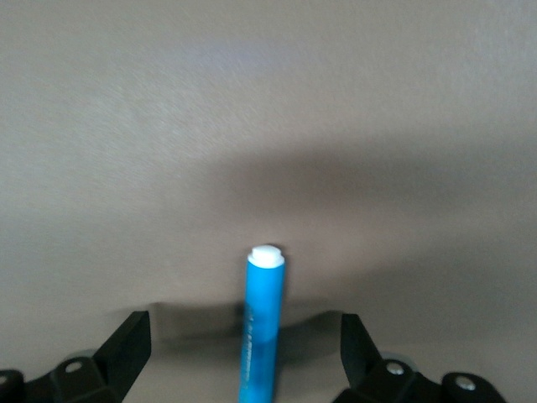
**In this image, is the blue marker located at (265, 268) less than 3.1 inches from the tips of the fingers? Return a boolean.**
true

